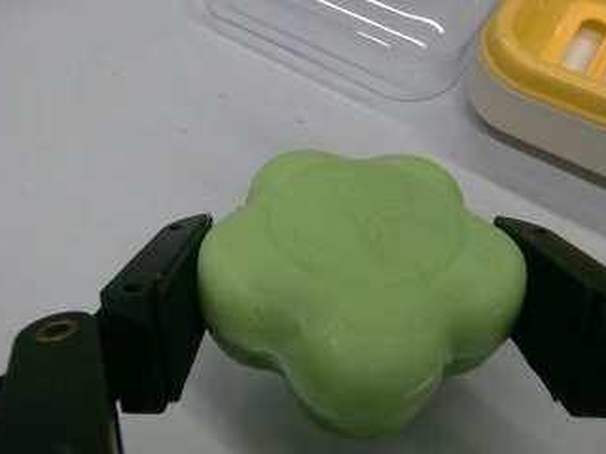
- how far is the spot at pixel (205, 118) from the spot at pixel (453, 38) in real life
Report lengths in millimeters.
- about 109 mm
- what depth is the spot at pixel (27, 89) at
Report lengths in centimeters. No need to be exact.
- about 19 cm
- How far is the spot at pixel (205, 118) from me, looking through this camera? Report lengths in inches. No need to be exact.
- about 7 in
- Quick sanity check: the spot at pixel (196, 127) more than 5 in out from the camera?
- yes
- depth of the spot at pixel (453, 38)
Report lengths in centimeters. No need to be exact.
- about 17 cm
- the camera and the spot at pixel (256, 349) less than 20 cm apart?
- yes
